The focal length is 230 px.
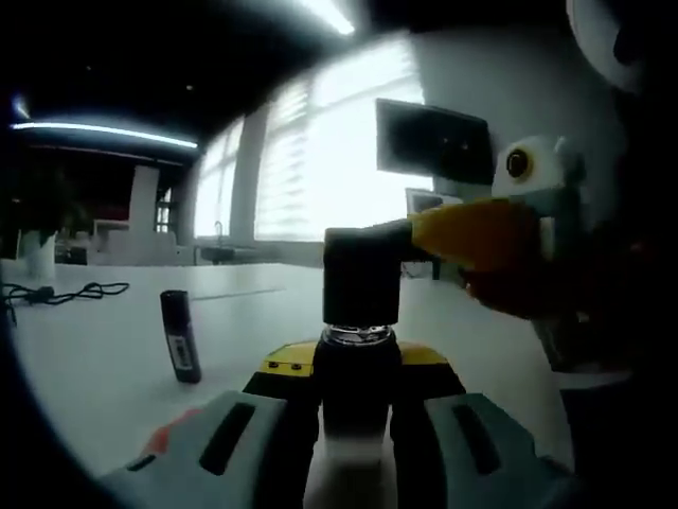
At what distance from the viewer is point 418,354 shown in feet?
0.31

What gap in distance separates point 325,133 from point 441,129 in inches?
44.56

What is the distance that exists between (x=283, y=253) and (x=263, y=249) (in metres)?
0.32

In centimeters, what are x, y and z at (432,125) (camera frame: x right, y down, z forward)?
(40.0, -55.9, 88.2)

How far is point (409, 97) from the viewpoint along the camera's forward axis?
4.251ft

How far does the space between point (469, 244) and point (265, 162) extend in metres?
2.51

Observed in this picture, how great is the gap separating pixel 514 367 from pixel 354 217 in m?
1.44

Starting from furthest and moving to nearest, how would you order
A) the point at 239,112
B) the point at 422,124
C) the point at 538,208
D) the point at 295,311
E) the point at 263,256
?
1. the point at 239,112
2. the point at 263,256
3. the point at 422,124
4. the point at 295,311
5. the point at 538,208

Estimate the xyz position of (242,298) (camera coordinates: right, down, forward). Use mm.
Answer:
(-245, 122, 481)

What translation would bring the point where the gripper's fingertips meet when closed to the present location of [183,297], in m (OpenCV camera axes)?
(-0.134, -0.008, 0.026)

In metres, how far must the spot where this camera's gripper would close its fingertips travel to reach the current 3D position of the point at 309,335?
0.22

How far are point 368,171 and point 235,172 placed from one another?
2.02 m

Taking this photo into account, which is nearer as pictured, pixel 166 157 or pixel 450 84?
pixel 450 84

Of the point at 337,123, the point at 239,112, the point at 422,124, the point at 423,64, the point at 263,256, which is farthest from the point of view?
the point at 239,112

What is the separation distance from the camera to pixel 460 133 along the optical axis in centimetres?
88.8

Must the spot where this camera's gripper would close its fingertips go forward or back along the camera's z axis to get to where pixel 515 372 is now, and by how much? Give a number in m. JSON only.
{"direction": "forward", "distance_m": 0.036}

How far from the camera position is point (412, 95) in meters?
1.28

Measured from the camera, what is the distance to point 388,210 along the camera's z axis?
1.42 m

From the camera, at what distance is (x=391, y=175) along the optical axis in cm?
139.9

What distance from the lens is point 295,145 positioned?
6.412ft

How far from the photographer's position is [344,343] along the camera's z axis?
3.32 inches

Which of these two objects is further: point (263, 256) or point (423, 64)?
point (263, 256)

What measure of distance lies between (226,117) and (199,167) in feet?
3.68

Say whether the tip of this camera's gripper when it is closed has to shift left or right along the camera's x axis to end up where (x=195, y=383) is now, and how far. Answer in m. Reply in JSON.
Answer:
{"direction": "left", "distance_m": 0.140}

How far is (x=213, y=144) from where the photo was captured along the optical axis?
3.24m

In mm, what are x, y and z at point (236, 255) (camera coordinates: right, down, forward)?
(-1005, 76, 1902)
